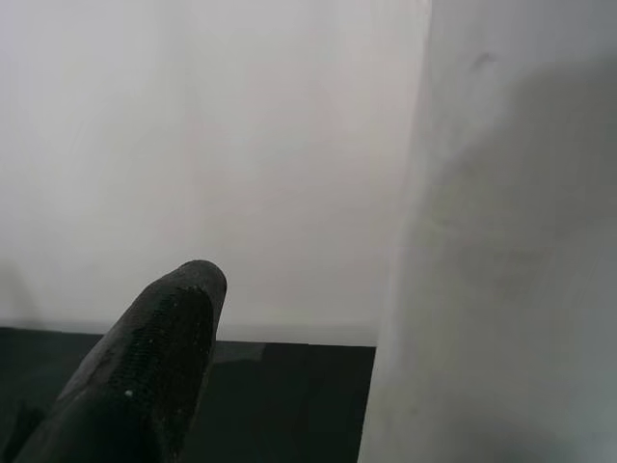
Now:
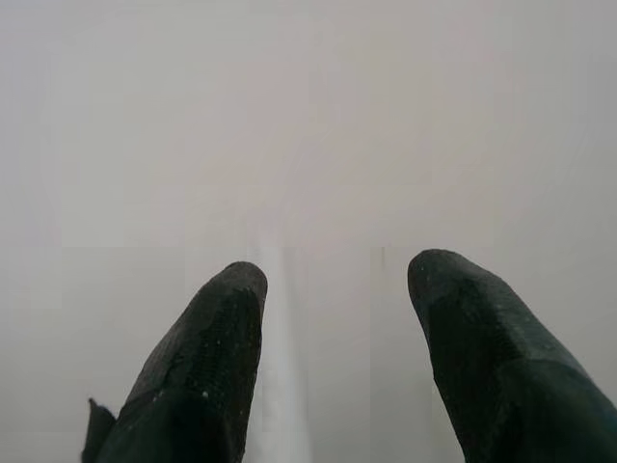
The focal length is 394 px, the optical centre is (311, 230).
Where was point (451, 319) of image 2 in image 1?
on the gripper
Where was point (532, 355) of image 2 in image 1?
on the gripper
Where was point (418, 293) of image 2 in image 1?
on the gripper
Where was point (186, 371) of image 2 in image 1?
on the gripper
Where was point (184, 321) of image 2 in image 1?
on the gripper
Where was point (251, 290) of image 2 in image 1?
on the gripper
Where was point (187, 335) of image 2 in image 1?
on the gripper
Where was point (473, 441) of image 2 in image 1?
on the gripper
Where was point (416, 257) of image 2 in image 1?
on the gripper
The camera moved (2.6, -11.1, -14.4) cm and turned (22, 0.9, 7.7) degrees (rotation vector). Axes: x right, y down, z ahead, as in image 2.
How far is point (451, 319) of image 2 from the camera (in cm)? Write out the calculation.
Match in image 1: it moves with the camera, so can't triangulate
Depth ≈ 7.4 cm
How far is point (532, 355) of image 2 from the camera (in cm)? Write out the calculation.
Match in image 1: it moves with the camera, so can't triangulate
Depth ≈ 6.0 cm
